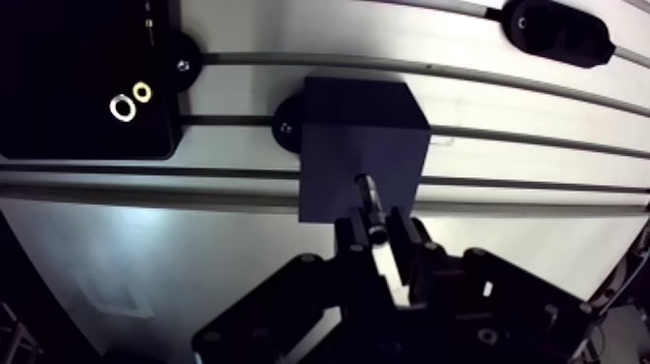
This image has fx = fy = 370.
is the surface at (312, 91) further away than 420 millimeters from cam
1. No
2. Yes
1. No

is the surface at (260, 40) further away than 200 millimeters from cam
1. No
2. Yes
2. Yes

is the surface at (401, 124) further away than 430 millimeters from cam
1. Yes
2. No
2. No

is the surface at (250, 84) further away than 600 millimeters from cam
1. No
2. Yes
1. No

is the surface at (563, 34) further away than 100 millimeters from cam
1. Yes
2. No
1. Yes

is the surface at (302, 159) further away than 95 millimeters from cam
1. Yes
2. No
1. Yes

